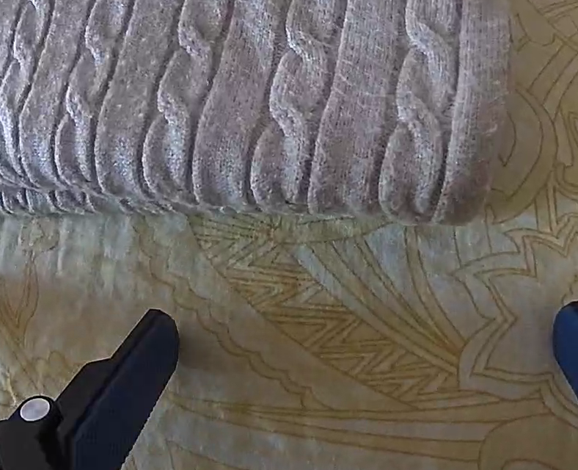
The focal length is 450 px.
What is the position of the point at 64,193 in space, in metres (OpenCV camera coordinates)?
(-0.072, -0.011, 0.131)

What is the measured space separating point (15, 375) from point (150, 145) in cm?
10.1

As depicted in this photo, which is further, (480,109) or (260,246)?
(260,246)

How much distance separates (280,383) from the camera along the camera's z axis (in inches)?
4.60

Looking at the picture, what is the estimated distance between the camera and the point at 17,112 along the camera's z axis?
0.11m

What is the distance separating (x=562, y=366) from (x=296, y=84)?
96mm

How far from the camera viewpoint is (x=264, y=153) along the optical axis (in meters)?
0.10

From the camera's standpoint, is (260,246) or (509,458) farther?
(260,246)

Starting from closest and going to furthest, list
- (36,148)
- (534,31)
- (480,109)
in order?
(480,109), (36,148), (534,31)

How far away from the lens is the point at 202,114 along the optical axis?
0.10m

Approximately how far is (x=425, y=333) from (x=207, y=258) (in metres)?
0.06

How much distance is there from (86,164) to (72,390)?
54 millimetres

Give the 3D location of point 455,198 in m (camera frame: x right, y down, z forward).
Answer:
(0.033, -0.007, 0.086)

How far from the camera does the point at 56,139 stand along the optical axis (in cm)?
10.6

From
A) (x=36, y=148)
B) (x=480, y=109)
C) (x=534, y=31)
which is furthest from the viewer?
(x=534, y=31)

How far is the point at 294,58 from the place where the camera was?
0.10 metres

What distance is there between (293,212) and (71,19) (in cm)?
8.5

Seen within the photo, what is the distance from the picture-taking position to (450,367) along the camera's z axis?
0.11 m

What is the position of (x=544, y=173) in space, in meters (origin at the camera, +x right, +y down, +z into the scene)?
(0.075, -0.017, 0.118)

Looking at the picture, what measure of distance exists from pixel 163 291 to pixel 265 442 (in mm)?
51

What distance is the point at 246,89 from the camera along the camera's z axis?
97 mm

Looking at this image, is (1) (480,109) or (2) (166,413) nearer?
(1) (480,109)

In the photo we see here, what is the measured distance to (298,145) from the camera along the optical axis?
9.3 centimetres
